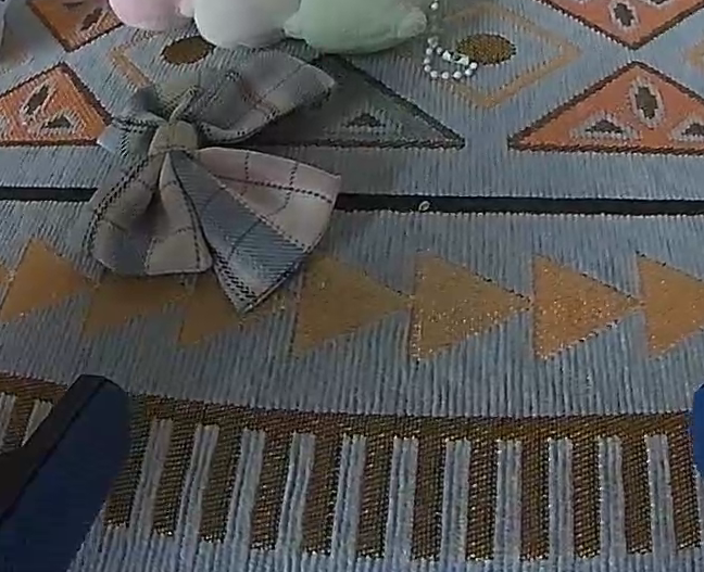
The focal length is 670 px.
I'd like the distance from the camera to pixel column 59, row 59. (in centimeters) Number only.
21.9
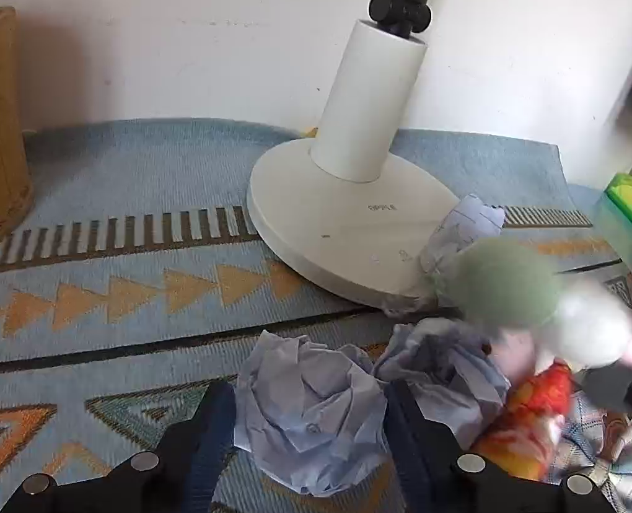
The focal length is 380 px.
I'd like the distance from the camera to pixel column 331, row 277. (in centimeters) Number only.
18.2
